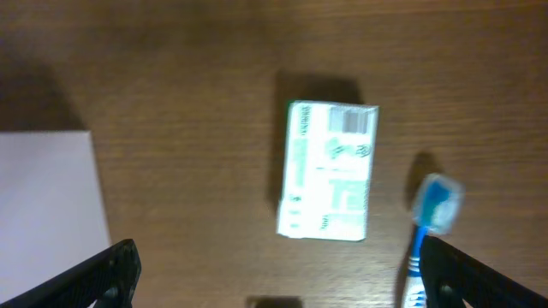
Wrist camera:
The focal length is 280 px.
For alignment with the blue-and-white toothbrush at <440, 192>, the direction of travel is right.
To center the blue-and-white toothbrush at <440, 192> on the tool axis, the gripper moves 11.0 centimeters to the right and 2.7 centimeters down.
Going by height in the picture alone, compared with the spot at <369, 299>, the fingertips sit higher.
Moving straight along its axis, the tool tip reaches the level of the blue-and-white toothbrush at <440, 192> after 8.2 centimeters.
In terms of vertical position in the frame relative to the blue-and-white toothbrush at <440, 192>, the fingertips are further down.
